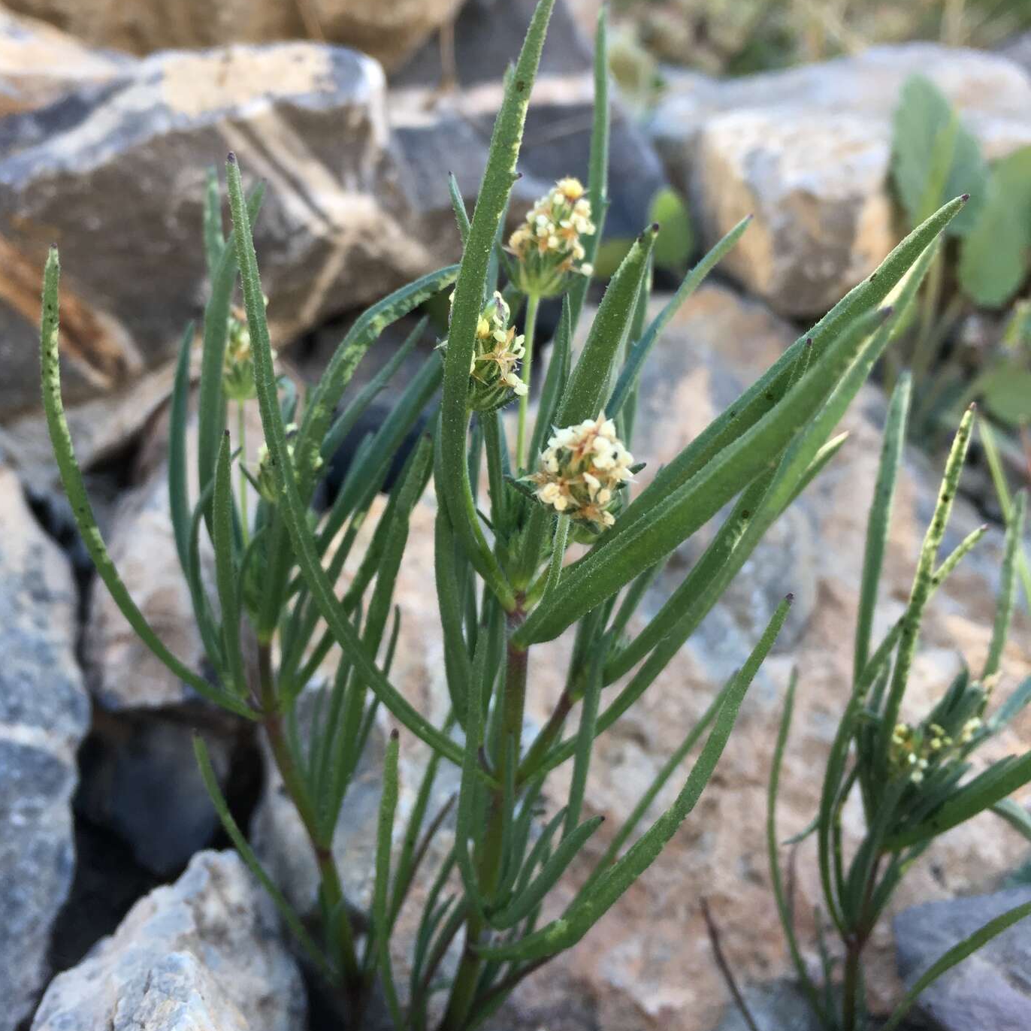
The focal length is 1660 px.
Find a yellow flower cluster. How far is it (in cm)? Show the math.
Position in the image: (496, 358)
Opposite edges: (493, 409), (499, 292)
Size in the image = √((499 - 493)² + (409 - 292)²) = 117 px
Real size ≈ 1.3 cm
Depth = focal length · real size / size in the image = 1660 · 1.3 / 117 = 18.4 cm
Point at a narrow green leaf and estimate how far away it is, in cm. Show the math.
Position in the image: (292, 492)
Opposite edges: (228, 169), (455, 760)
Size in the image = √((455 - 228)² + (760 - 169)²) = 633 px
Real size ≈ 7.5 cm
Depth = focal length · real size / size in the image = 1660 · 7.5 / 633 = 19.7 cm
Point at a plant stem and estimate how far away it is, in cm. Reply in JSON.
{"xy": [483, 855], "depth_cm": 21.8}
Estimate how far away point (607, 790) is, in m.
0.283
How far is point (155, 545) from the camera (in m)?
0.306
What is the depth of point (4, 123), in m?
0.320
